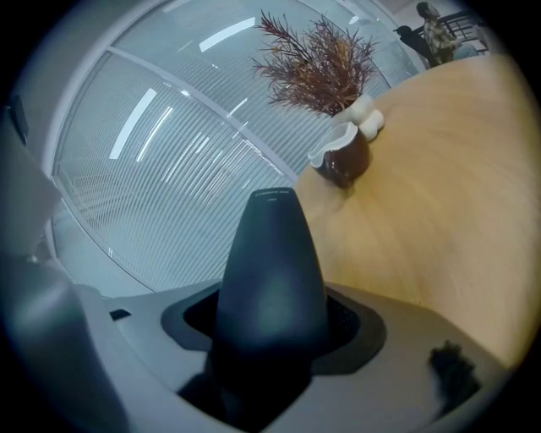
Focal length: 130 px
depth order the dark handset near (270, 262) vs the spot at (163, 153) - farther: The spot at (163, 153)
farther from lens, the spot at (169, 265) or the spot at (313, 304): The spot at (169, 265)
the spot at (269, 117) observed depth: 51 cm
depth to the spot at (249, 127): 51 cm
